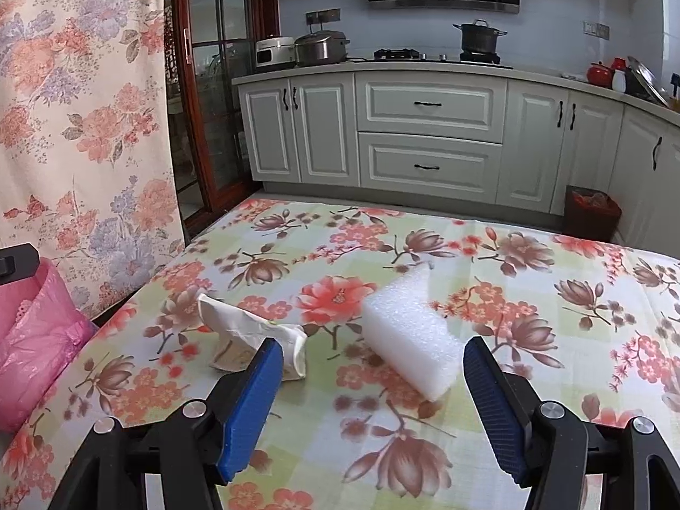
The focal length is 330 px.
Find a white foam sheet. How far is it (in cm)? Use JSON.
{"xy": [401, 328], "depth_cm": 22.0}
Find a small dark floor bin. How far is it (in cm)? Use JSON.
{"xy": [587, 221], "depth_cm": 123.4}
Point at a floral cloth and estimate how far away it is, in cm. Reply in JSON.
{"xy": [374, 493], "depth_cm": 17.1}
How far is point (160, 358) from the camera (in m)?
0.262
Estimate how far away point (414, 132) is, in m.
1.548
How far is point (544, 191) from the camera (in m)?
1.474
